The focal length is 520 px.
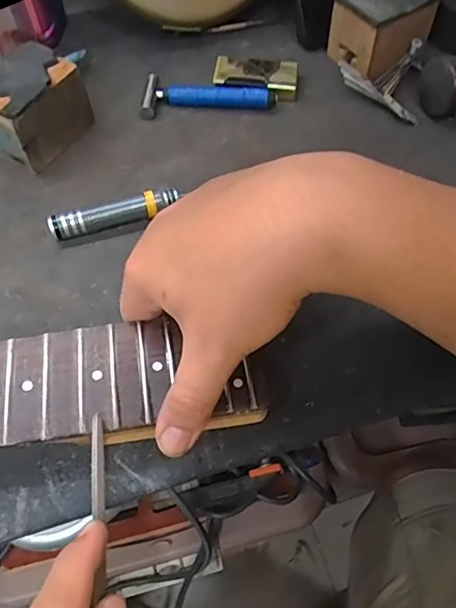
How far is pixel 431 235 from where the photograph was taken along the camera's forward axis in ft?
0.72

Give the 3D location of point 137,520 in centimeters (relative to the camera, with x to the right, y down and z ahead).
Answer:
(-10.3, 24.8, 59.2)

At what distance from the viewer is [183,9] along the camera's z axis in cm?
44.0

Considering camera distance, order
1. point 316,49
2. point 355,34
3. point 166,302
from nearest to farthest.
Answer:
point 166,302, point 355,34, point 316,49

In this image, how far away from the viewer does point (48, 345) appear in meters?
0.29

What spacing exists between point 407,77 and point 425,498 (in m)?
0.40

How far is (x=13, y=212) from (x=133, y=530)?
39.1cm

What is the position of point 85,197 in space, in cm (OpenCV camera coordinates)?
(-10.4, -7.7, 38.0)

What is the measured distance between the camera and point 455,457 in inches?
24.58

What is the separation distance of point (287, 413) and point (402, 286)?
0.362ft

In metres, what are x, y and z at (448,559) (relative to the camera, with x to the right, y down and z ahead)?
(0.197, 0.228, 0.451)

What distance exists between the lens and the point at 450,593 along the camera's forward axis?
43.3 centimetres

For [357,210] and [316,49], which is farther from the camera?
[316,49]

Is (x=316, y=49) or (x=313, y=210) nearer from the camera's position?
(x=313, y=210)

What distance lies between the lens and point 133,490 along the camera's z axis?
28.1 cm

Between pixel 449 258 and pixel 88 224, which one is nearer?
pixel 449 258

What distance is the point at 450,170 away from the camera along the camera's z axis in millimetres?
403

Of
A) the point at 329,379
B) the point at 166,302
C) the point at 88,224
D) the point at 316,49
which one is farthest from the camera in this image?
the point at 316,49

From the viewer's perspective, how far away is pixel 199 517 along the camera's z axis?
58.0cm

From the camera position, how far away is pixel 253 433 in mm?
293

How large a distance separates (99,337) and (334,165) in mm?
158

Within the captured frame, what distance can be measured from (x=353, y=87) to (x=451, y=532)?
1.326 ft

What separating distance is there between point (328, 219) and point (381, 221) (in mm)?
22
